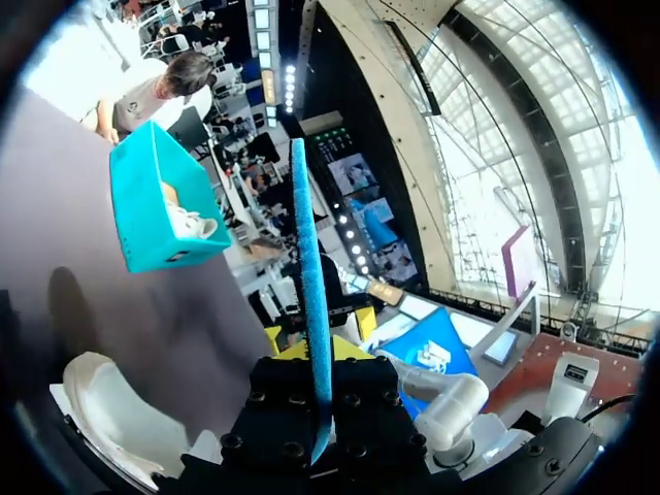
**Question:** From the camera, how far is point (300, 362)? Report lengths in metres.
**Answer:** roughly 0.09 m

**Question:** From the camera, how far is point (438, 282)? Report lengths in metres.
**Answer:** roughly 5.94 m

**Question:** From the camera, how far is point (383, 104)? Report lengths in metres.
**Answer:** roughly 4.80 m

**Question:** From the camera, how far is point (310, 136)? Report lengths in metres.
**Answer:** roughly 6.45 m

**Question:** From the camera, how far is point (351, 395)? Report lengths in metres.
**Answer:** roughly 0.07 m

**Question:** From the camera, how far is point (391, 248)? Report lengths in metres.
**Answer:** roughly 6.58 m

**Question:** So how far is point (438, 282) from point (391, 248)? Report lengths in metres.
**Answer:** roughly 1.83 m

